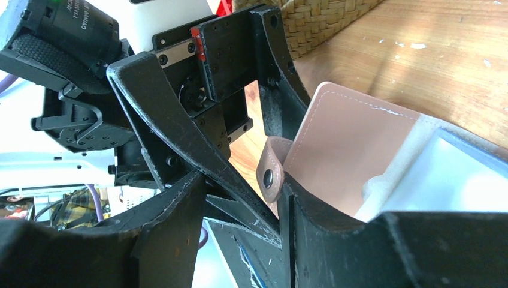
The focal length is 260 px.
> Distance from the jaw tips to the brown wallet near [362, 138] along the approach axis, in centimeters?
1.2 centimeters
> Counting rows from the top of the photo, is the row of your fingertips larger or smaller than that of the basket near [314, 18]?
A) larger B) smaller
A
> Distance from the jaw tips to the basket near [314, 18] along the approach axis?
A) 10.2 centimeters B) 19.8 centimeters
A
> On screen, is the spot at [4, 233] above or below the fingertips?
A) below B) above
A
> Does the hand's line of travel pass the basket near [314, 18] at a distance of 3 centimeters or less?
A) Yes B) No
B
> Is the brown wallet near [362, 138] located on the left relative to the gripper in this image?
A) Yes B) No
B
